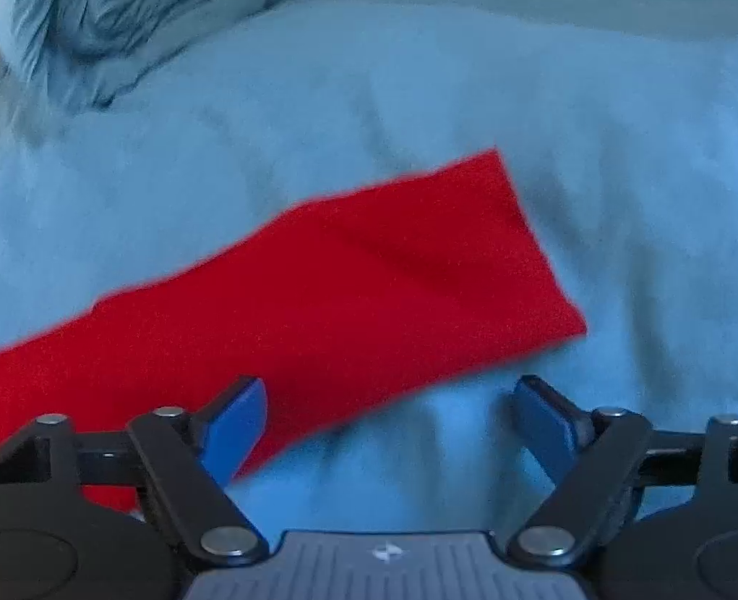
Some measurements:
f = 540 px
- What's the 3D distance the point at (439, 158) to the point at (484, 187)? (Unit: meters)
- Around 0.033m
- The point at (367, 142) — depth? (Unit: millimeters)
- Around 212mm
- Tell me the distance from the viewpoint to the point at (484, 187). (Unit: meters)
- Around 0.163m
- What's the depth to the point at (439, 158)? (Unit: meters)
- Around 0.190m
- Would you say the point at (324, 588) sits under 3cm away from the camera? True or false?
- False
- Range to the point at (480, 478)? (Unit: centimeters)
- Around 12.2cm
